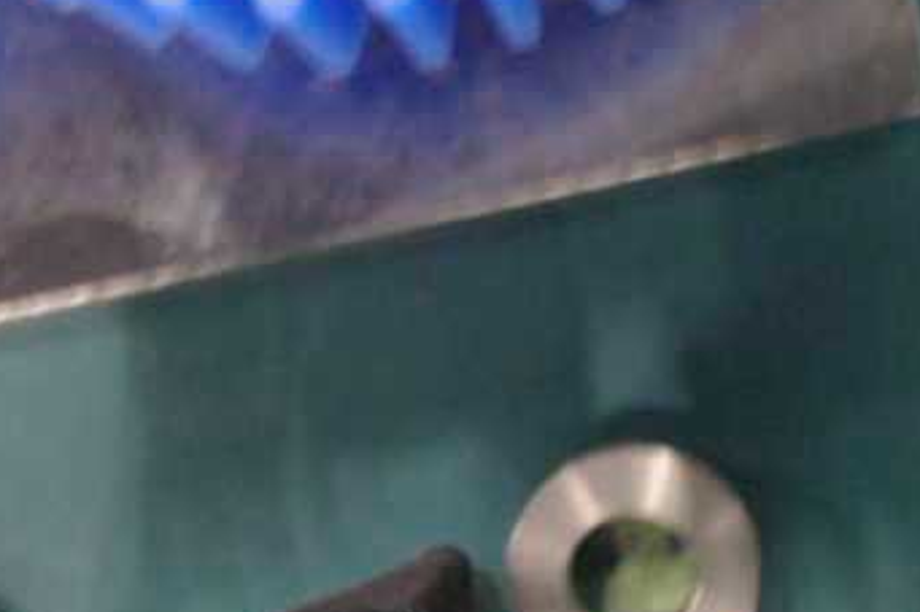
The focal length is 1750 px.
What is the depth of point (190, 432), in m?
0.163
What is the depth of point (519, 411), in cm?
16.3
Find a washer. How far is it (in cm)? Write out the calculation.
Position in the image: (646, 481)
Edges: (511, 578), (759, 578)
Apparent size = 759 - 511 = 248 px
Actual size: about 2.3 cm
Distance = focal length * actual size / apparent size = 1750 * 2.3 / 248 = 16.2 cm
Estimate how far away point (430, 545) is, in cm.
16.4
